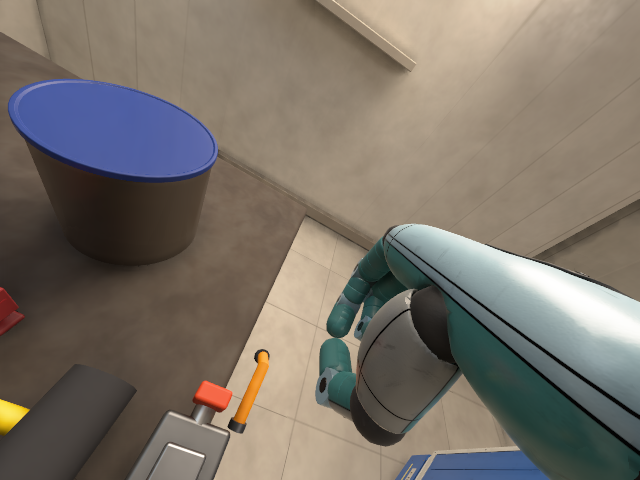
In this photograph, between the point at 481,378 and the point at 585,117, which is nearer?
the point at 481,378

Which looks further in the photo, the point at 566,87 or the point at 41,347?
the point at 566,87

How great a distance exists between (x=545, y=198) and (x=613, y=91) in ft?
1.91

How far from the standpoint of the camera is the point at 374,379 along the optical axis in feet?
0.29

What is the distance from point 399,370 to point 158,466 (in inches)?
11.54

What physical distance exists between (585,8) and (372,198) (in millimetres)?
1244

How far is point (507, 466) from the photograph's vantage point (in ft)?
2.42

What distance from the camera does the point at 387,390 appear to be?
0.09m

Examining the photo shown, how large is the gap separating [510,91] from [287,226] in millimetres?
1403

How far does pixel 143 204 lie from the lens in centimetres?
32.0

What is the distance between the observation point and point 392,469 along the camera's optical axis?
1.06 meters

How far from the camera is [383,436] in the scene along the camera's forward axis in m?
0.09

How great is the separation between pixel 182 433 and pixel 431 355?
1.016 feet

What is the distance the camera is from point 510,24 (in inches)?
41.50

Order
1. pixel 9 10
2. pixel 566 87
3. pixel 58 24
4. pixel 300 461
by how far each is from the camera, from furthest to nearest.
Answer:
pixel 58 24, pixel 9 10, pixel 566 87, pixel 300 461

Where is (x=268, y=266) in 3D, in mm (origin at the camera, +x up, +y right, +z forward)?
(-63, -122, 549)

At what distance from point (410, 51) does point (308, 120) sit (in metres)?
0.64

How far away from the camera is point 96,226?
13.04 inches

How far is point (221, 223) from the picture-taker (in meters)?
0.56

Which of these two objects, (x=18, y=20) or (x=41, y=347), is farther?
(x=18, y=20)

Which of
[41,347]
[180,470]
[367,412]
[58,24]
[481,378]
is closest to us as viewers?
[481,378]

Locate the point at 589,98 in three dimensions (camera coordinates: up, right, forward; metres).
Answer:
(0.704, 1.340, 1.154)

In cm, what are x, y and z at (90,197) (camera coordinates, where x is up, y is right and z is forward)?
(5.4, -29.1, 29.4)
